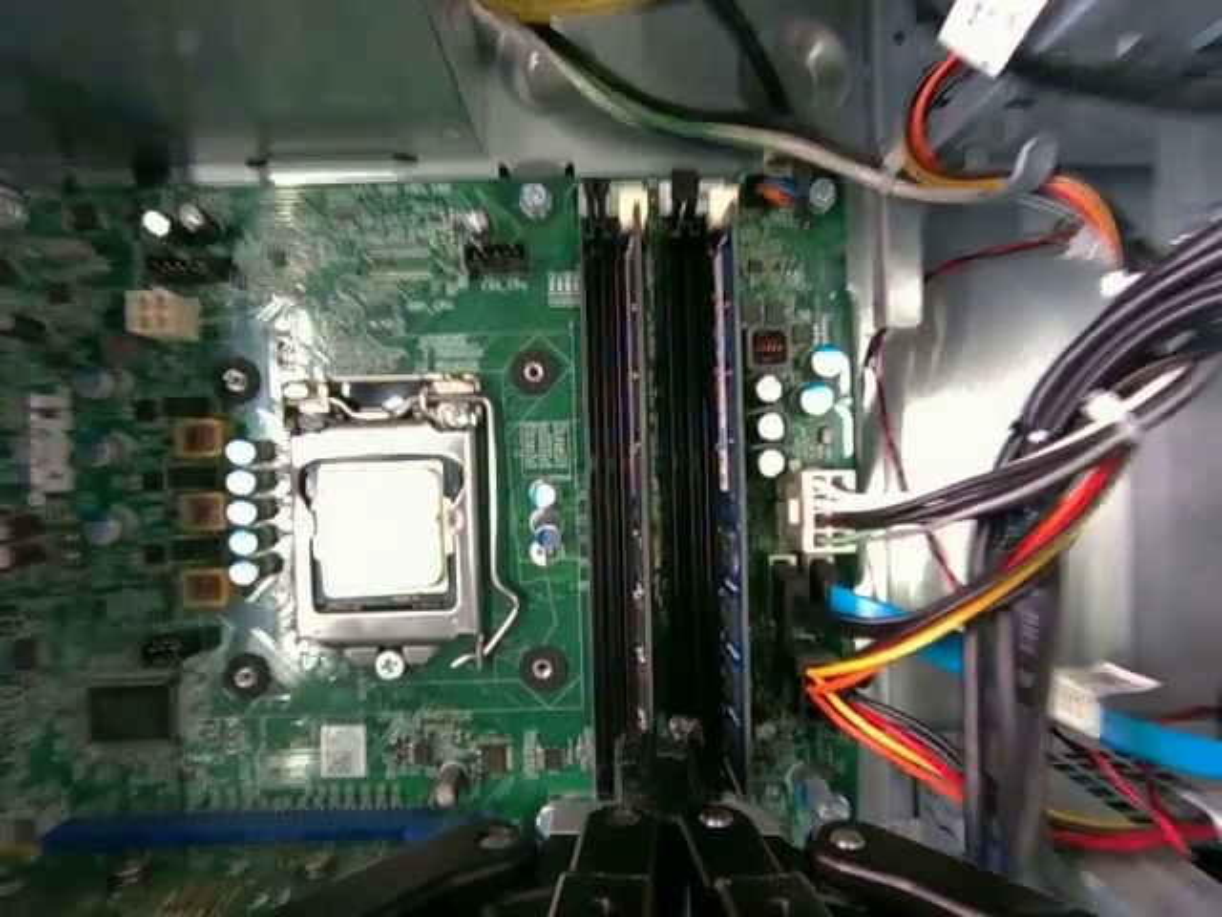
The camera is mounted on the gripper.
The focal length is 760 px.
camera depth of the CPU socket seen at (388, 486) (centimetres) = 18.5
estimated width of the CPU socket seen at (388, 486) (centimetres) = 4.5
